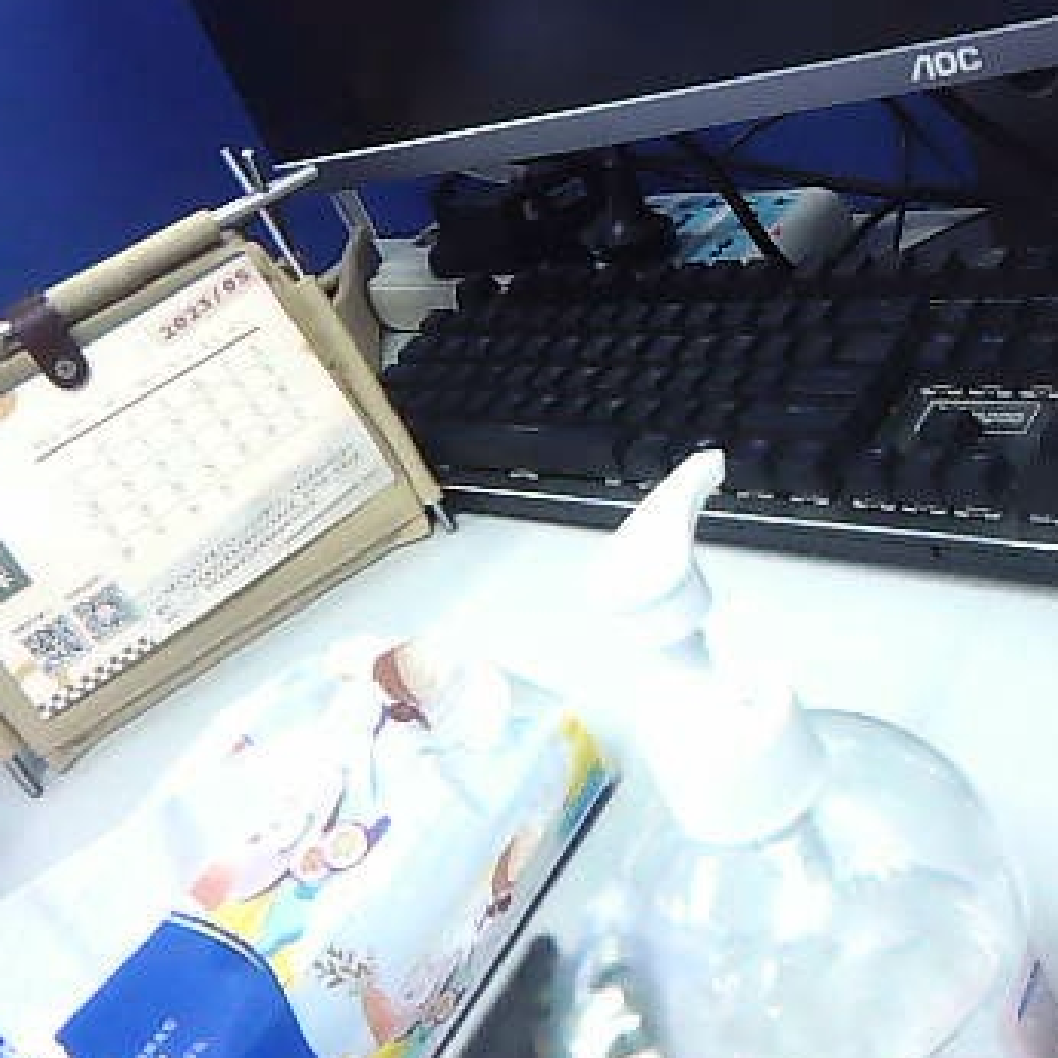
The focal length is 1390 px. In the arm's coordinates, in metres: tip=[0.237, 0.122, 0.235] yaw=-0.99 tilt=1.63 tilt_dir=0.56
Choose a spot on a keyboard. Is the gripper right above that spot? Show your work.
Keyboard: pixel (928, 417)
Where the gripper would land: below the image
Offset right in the image ≈ 0.026 m
Offset up in the image ≈ 0.357 m
Image right, in the arm's axes = (cos(yaw), sin(yaw)) = (cos(-0.99), sin(-0.99)) = (0.549, -0.836)
Image up, in the arm's axes = (-sin(yaw), cos(yaw)) = (0.836, 0.549)
Move = offset right × image right + offset up × image up = 0.026 × (0.549, -0.836) + 0.357 × (0.836, 0.549) = (0.313, 0.174) m
New position = tip + move = (0.237, 0.122) + (0.313, 0.174) = (0.550, 0.296) m
Distance to move = √(0.313² + 0.174²) = 0.358 m
Lined up (within 0.02 m)? 0.358 ≥ 0.02, so no
